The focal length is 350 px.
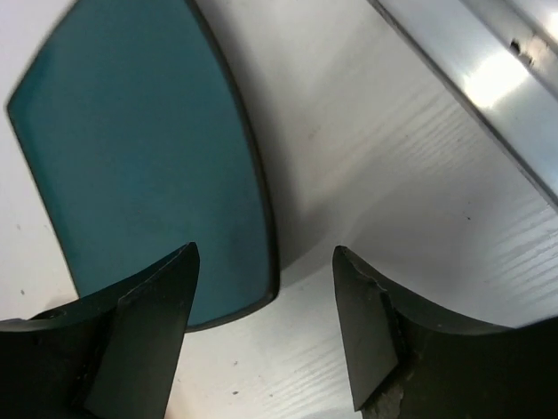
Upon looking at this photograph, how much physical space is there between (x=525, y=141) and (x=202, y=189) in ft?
0.439

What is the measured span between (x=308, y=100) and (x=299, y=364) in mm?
131

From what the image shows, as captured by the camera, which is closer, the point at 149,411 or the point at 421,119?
the point at 149,411

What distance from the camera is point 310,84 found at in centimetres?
14.9

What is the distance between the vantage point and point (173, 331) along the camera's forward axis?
11.5 centimetres

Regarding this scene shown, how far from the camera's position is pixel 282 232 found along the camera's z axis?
17.1cm

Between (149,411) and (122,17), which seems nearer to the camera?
(149,411)

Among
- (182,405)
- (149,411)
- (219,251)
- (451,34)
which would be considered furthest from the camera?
(182,405)

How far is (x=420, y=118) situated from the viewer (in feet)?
0.424

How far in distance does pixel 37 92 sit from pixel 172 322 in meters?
0.199

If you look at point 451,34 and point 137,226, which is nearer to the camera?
point 451,34

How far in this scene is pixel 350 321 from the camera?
118mm

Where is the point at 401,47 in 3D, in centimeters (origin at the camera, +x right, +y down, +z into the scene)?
(4.5, -6.0, 12.8)

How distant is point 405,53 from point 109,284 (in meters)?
0.216

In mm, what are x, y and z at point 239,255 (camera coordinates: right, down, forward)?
(-19, 22, 167)

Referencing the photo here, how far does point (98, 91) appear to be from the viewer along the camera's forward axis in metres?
0.197

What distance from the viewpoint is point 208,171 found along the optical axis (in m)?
0.167

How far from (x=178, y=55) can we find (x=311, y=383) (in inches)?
6.91

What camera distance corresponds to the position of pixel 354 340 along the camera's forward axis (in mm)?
110

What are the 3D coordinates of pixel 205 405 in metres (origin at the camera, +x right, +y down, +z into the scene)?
(-0.049, 0.131, 0.229)

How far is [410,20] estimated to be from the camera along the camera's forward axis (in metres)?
0.126

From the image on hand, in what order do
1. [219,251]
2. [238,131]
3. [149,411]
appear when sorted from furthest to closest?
[219,251] > [238,131] > [149,411]

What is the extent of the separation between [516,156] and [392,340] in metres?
0.083
